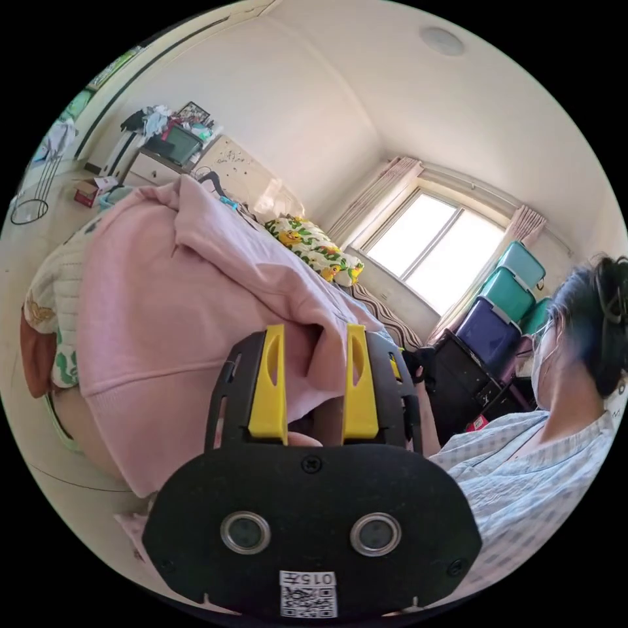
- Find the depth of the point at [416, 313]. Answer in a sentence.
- From the lens, the point at [416, 313] is about 6 ft away.
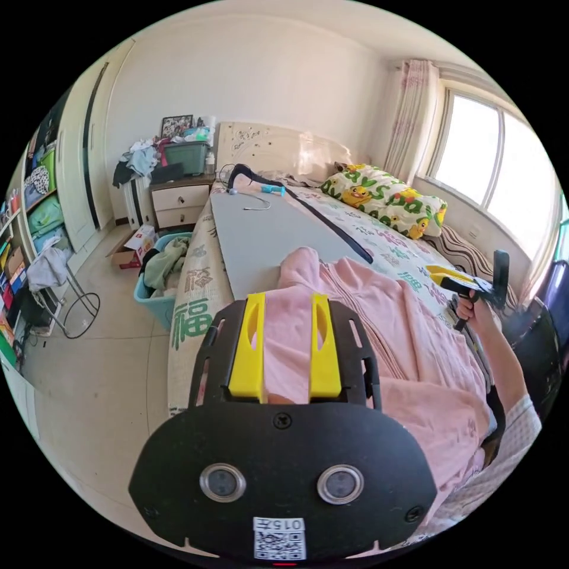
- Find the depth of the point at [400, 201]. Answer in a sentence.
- From the lens, the point at [400, 201] is about 4 ft away.
